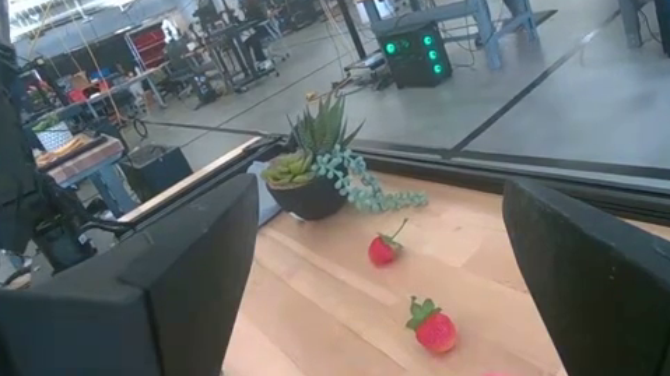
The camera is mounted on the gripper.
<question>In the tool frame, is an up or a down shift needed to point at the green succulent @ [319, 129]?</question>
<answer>down</answer>
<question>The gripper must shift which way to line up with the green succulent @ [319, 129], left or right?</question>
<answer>left</answer>
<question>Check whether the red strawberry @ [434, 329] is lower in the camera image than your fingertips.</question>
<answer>yes</answer>
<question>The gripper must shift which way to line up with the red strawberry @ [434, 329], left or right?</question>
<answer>right</answer>
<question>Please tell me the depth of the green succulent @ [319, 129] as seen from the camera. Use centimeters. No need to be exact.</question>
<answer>55 centimetres</answer>
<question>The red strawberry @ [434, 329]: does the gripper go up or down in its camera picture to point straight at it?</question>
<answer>down</answer>
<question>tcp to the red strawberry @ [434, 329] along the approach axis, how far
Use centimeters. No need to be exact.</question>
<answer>15 centimetres</answer>
